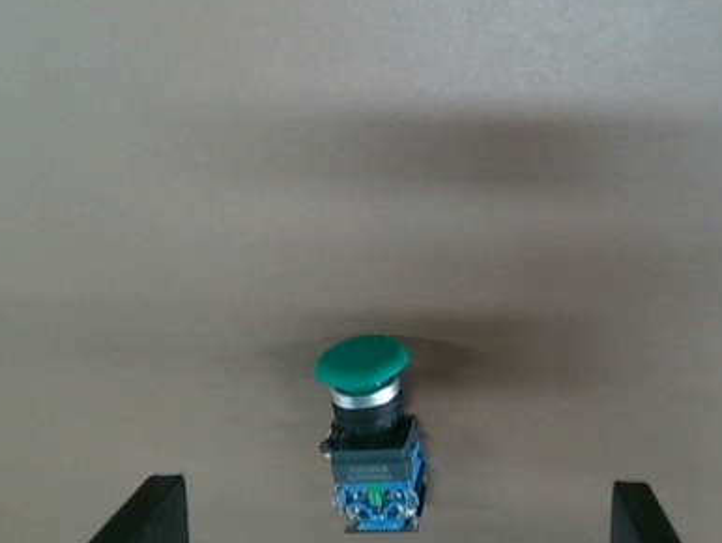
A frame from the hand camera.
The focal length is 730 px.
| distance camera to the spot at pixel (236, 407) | 34.2 centimetres |
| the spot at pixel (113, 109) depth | 31.5 centimetres |
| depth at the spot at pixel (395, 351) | 30.1 centimetres |
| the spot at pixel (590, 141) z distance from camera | 27.5 centimetres |
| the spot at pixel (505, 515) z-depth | 32.9 centimetres |
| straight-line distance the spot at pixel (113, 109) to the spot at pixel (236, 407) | 14.1 centimetres |
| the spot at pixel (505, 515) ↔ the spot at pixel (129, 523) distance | 23.0 centimetres |
